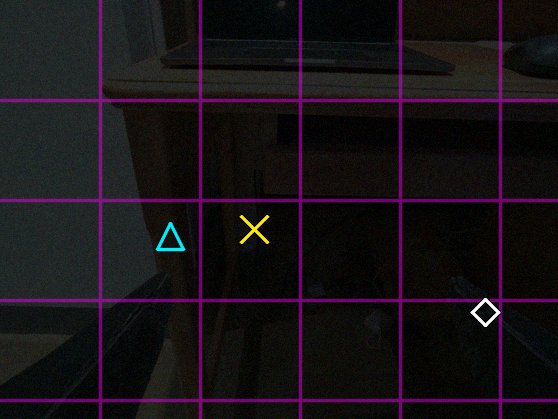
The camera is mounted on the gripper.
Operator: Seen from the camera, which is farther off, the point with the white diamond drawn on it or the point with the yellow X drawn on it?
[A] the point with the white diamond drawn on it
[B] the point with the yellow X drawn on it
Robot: [B]
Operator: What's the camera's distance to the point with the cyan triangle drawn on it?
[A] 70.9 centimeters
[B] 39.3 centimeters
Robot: [B]
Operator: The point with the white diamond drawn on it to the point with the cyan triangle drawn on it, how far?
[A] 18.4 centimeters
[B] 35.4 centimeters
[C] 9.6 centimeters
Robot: [B]
